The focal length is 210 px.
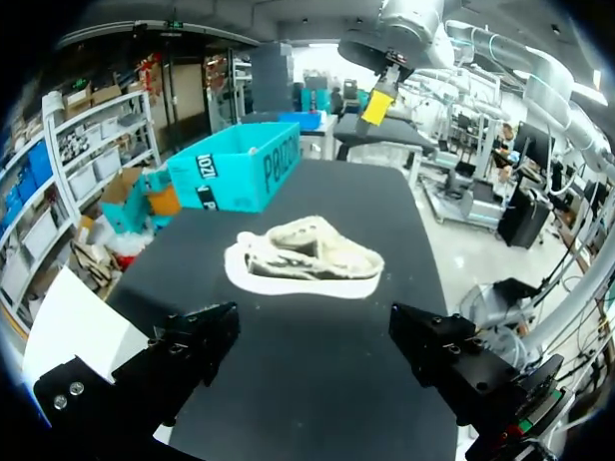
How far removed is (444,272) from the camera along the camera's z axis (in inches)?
48.54

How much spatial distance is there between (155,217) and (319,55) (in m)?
4.550

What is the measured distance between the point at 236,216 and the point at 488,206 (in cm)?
205.2

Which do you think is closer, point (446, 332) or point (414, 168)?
point (446, 332)

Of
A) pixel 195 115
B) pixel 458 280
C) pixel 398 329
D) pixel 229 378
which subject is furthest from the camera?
pixel 195 115

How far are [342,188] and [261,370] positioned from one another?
526 mm

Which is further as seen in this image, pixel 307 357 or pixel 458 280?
pixel 458 280

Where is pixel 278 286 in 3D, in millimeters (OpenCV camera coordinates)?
(-47, 90, 327)

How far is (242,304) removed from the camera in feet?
1.049

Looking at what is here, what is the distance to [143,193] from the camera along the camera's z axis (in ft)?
4.180

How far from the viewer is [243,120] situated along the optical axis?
1.491m

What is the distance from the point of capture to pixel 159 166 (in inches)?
71.14

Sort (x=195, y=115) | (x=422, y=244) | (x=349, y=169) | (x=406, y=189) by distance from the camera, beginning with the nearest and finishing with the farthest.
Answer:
(x=422, y=244)
(x=406, y=189)
(x=349, y=169)
(x=195, y=115)

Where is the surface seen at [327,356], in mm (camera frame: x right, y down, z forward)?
(27, 172, 251)

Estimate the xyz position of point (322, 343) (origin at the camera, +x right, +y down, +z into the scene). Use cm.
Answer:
(2.1, 16.0, 26.7)

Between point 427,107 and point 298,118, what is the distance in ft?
13.467

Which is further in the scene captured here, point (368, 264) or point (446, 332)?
point (368, 264)

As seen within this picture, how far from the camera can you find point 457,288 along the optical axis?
3.658ft

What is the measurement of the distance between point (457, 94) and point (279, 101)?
5.102 ft

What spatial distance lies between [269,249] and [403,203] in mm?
428

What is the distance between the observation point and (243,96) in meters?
2.986

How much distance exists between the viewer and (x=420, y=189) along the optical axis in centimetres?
220.3

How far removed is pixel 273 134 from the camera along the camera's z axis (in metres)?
0.758
